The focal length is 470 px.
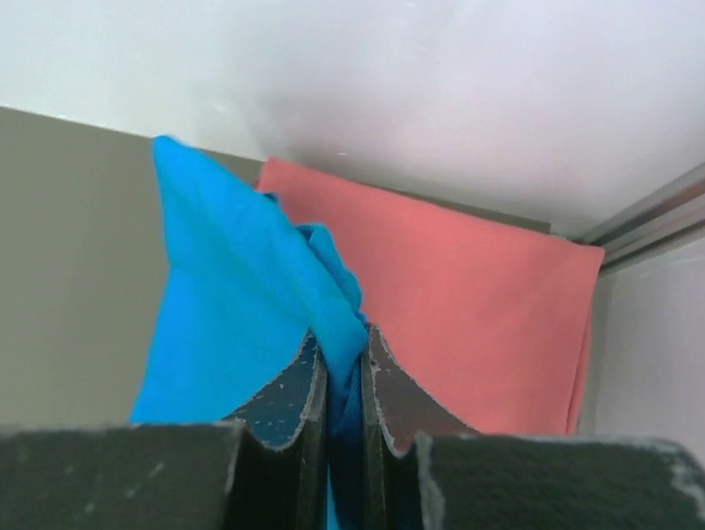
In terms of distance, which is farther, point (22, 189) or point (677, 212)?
point (22, 189)

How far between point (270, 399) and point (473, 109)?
0.238 m

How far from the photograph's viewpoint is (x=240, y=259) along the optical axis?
0.180 meters

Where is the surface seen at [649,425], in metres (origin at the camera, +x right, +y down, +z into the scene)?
(0.197, 0.107, 0.305)

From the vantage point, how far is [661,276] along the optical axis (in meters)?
0.328

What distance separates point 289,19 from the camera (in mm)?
241

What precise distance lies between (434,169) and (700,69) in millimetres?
170

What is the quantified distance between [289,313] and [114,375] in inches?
9.61

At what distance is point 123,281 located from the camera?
362 mm

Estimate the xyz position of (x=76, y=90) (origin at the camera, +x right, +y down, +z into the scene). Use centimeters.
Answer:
(-20.3, -12.8, 34.7)

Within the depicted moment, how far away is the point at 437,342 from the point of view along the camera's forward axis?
0.321 meters

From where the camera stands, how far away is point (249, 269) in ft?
0.582

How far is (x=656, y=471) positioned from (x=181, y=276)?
0.685ft

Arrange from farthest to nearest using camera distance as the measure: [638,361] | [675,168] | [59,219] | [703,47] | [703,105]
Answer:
[59,219], [638,361], [675,168], [703,105], [703,47]

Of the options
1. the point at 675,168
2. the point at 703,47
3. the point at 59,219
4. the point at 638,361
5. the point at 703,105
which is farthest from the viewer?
the point at 59,219

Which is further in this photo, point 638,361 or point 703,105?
point 638,361

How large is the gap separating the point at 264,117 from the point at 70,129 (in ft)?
0.596

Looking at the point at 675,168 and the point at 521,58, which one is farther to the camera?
the point at 675,168

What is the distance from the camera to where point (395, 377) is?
102 millimetres

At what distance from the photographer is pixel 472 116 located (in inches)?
11.21

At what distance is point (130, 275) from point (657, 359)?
1.265 ft

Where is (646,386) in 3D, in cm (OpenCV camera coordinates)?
(20.2, 8.3, 31.7)

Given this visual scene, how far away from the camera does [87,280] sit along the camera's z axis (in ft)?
1.183
